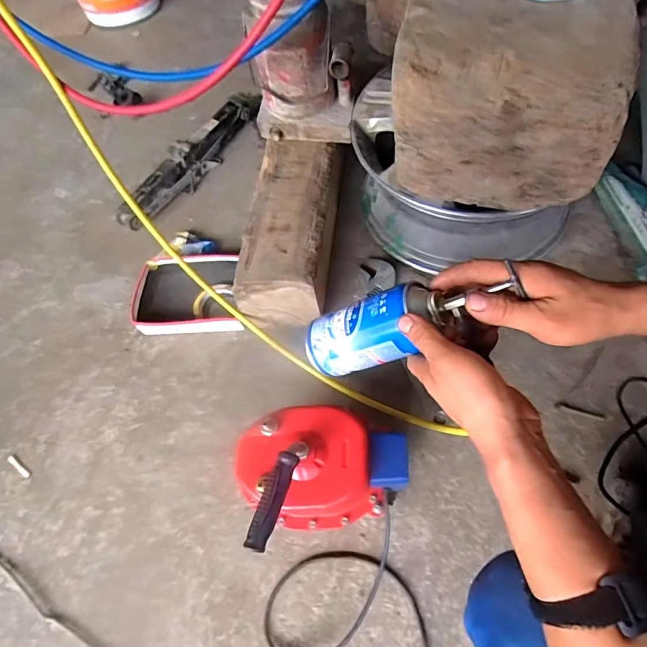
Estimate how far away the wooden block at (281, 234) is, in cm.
82.5
